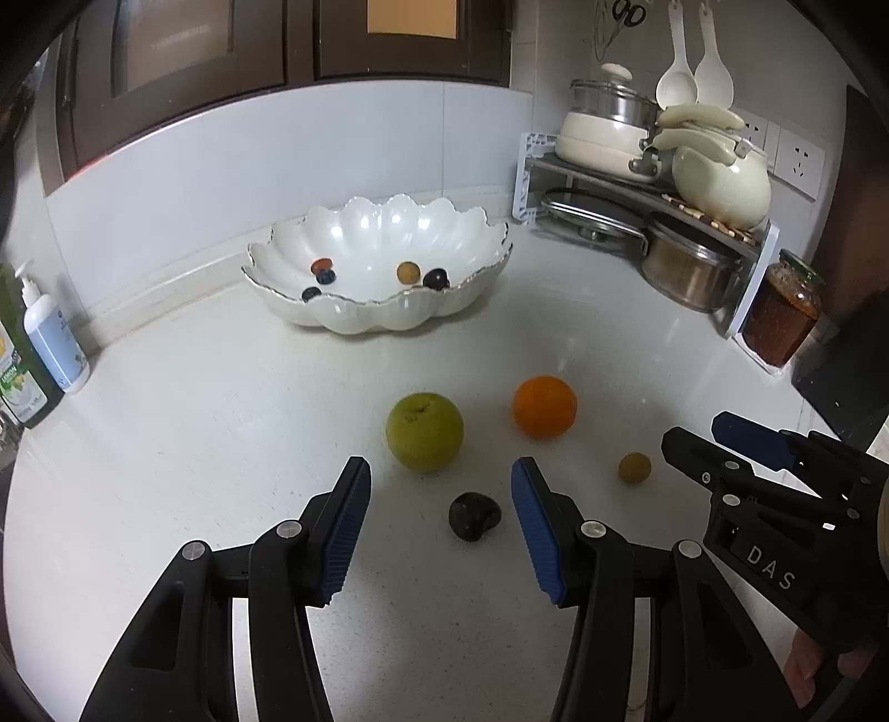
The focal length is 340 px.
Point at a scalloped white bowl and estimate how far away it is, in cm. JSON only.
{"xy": [365, 239], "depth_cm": 42.9}
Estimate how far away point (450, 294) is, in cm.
26.5
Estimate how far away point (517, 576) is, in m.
0.166
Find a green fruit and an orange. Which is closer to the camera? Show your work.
Green fruit: at (424, 427), depth ≈ 19.0 cm
Orange: at (544, 402), depth ≈ 21.6 cm
Depths: 19.0 < 21.6
Answer: green fruit
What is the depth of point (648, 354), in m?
0.305
